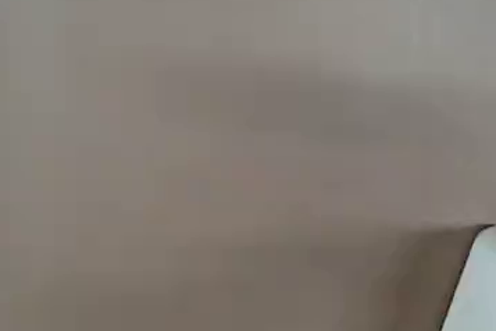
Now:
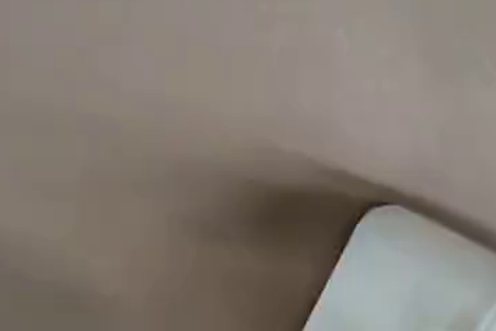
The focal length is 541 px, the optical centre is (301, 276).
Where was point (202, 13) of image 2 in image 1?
[377, 157]
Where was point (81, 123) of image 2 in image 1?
[324, 227]
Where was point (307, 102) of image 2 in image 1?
[436, 183]
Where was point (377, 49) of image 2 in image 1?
[471, 144]
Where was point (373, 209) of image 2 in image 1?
[481, 230]
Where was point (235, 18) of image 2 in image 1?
[394, 154]
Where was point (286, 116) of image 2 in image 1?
[426, 194]
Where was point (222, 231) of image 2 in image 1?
[398, 263]
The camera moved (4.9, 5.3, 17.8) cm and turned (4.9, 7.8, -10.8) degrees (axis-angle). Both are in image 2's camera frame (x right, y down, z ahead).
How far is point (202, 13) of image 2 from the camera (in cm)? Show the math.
Same point in image 1: (377, 157)
Lens distortion: small
Without the rotation = (377, 157) rotated by (-4.9, -7.8, 10.8) degrees = (319, 215)
Shift in y = 215 − 13 = 202 px
Pixels from centre = 215 − 276 = -61 px
Depth = (focal length × move down − pixels from centre × move ahead) / shift = (541 × 5.3 − (-61) × 17.8) / 202 = (2867.3 − (-1085.8)) / 202 = 3953.1 / 202 = 19.6 cm
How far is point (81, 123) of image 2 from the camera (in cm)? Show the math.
Same point in image 1: (324, 227)
Lens distortion: small
Without the rotation = (324, 227) rotated by (-4.9, -7.8, 10.8) degrees = (255, 271)
Shift in x = 255 − 81 = 174 px
Pixels from centre = 255 − 301 = -46 px
Depth = (focal length × move right − pixels from centre × move ahead) / shift = (541 × 4.9 − (-46) × 17.8) / 174 = (2650.9 − (-818.8)) / 174 = 3469.7 / 174 = 19.9 cm
